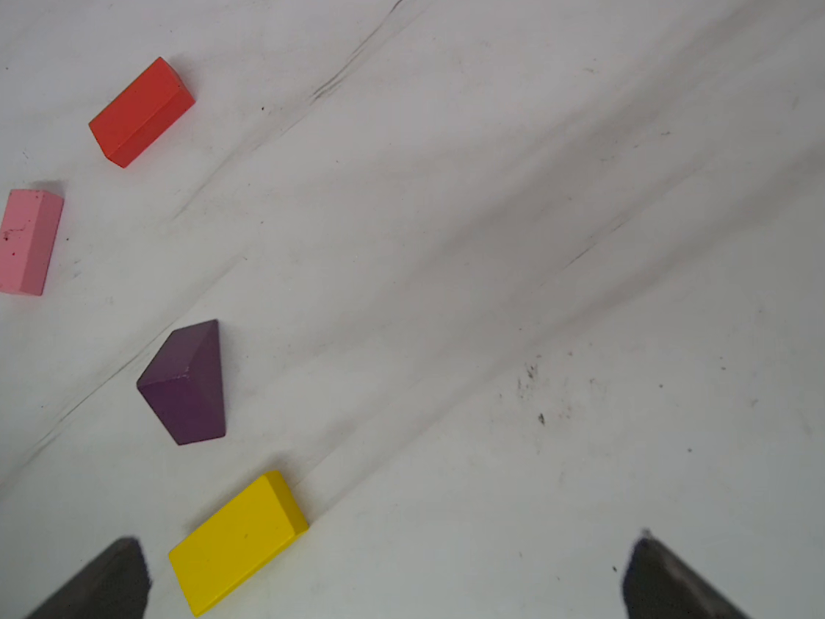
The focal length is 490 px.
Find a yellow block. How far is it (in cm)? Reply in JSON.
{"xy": [260, 520], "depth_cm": 22.3}
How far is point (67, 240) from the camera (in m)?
0.309
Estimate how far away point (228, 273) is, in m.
0.273
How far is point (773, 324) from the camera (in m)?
0.199
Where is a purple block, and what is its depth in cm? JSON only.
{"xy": [181, 379], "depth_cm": 23.3}
